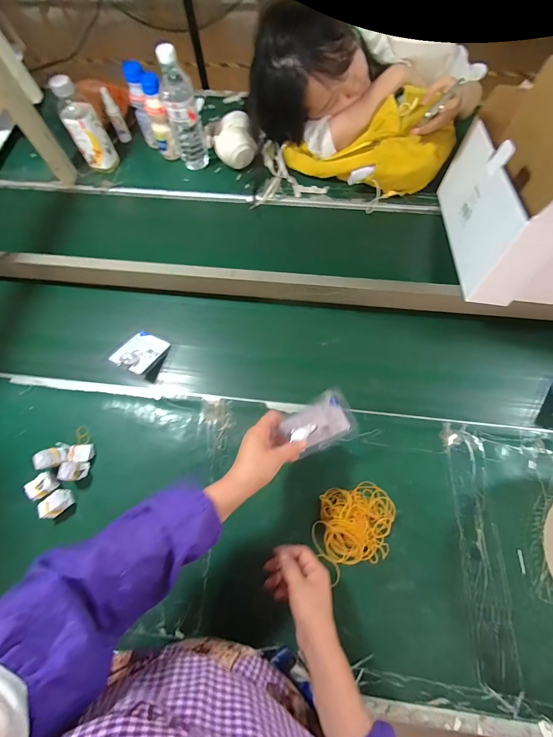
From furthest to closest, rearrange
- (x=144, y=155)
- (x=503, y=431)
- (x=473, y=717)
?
(x=144, y=155)
(x=503, y=431)
(x=473, y=717)

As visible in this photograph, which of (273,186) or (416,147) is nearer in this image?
(416,147)

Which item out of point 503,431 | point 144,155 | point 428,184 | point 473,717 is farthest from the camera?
point 144,155

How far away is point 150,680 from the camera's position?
0.294 meters

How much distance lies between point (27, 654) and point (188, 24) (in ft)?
6.633

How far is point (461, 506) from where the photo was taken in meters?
0.502

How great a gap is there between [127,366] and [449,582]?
65.1cm

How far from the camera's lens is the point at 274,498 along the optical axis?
52.6 cm

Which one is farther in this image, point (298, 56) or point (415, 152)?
point (415, 152)

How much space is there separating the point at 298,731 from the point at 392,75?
44.58 inches

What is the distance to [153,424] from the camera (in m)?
0.564

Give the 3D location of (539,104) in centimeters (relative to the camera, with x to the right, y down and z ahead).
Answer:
(49.6, -49.7, 57.3)

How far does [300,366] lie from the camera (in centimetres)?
64.1

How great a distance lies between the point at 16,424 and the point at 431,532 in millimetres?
768

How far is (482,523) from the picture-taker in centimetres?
49.4

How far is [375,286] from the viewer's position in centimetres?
59.1

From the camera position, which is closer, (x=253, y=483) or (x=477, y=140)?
(x=253, y=483)

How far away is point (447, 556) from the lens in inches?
18.92

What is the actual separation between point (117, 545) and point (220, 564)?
0.231m

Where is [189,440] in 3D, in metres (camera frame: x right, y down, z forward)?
(-0.160, 0.132, 0.557)

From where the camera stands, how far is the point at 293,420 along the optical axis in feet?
1.455

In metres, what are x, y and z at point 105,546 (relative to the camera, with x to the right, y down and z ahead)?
(-0.174, 0.181, 0.310)

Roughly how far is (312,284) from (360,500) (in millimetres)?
399
